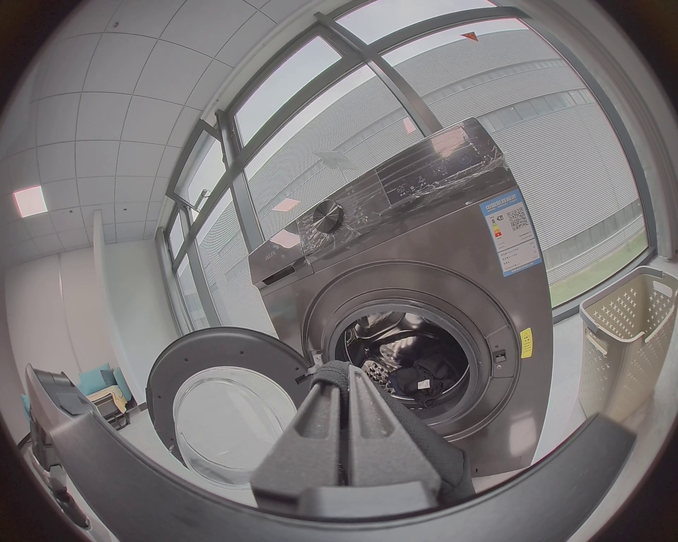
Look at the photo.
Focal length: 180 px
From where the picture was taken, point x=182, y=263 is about 264.2 cm away.
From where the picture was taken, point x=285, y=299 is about 43.0 cm away.
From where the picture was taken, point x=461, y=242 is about 23.3 cm away.
